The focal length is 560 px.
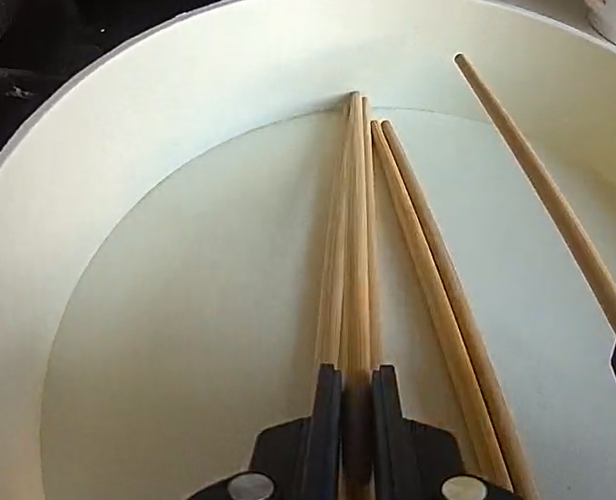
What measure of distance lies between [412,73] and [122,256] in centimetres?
13.7

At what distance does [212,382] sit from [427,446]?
0.085 meters

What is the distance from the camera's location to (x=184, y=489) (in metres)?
0.139

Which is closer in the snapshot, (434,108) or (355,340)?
(355,340)

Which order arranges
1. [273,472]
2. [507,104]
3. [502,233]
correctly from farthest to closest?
1. [507,104]
2. [502,233]
3. [273,472]

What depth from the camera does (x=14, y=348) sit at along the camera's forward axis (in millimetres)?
135

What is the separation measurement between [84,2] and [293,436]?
0.329 meters

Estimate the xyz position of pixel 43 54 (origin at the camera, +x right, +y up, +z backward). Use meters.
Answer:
(-0.108, 0.078, -0.197)

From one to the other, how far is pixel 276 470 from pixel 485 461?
0.082 m

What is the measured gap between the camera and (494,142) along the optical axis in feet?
0.754

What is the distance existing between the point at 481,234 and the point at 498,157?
1.75 inches

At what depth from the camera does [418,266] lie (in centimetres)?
18.6

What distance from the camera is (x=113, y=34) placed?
0.296 meters

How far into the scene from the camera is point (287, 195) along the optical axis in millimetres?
201

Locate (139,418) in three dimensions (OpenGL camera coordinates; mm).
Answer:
(-49, -48, -149)

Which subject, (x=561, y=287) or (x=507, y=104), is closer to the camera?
(x=561, y=287)

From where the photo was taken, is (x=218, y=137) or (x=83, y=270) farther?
(x=218, y=137)

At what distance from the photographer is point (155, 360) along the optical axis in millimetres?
160

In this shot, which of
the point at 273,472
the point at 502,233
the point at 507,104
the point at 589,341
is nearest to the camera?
the point at 273,472

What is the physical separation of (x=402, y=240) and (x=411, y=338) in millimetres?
38

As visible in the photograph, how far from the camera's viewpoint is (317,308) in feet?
0.577

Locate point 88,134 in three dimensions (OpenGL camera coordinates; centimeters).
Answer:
(-6.6, 3.4, -15.5)

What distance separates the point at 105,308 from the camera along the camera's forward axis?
168 millimetres
